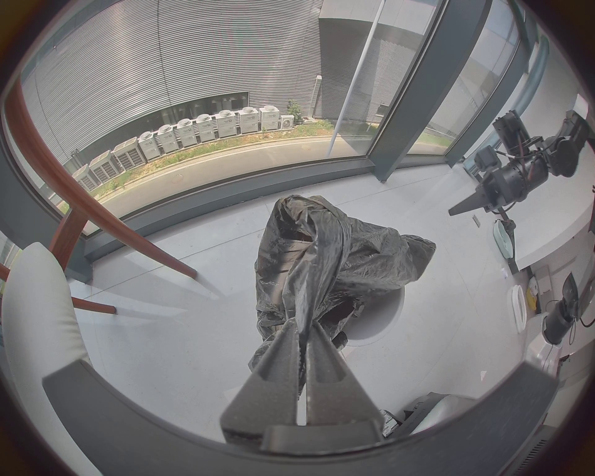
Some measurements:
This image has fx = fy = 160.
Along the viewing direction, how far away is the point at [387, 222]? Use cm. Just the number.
67.6
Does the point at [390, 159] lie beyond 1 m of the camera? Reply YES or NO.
NO
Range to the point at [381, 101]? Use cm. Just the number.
51.0
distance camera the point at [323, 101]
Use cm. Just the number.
44.0
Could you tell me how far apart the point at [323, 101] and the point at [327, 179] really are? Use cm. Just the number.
34.0
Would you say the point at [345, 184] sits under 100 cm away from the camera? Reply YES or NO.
YES
